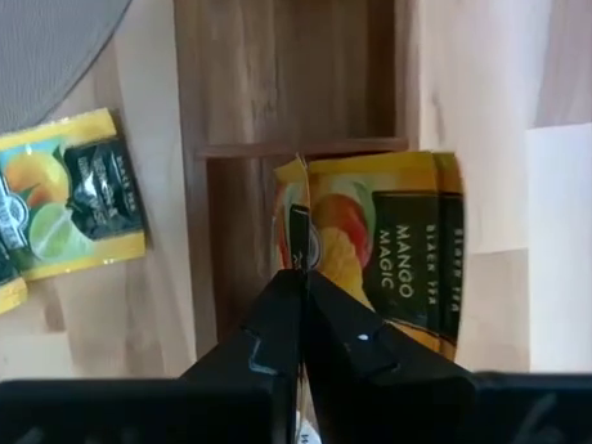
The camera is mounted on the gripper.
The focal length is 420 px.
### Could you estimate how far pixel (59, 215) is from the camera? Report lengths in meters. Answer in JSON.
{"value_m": 0.180}

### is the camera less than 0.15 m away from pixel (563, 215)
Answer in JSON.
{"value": false}

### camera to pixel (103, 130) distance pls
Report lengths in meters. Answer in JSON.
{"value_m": 0.177}

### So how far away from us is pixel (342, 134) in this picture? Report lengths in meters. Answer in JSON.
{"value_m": 0.187}

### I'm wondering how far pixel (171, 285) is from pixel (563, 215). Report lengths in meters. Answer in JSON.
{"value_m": 0.182}

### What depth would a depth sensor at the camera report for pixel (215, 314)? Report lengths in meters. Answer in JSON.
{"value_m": 0.193}

